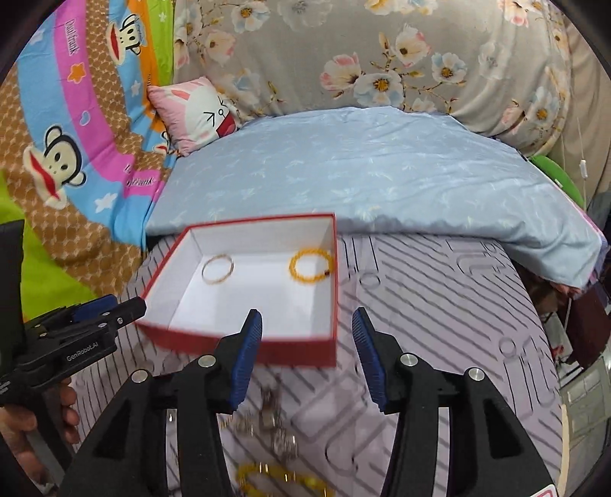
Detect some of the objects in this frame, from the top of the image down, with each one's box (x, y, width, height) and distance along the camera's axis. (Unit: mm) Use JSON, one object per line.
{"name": "pink cartoon pillow", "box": [148, 77, 91, 79], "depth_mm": 720}
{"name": "light blue blanket", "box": [147, 107, 459, 181], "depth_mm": 464}
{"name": "red and white box", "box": [137, 214, 201, 153], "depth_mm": 317}
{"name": "silver metal jewelry", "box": [259, 385, 23, 47], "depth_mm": 182}
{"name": "silver metal jewelry", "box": [218, 411, 37, 26], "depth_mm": 181}
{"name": "silver metal jewelry", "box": [271, 428, 28, 35], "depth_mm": 163}

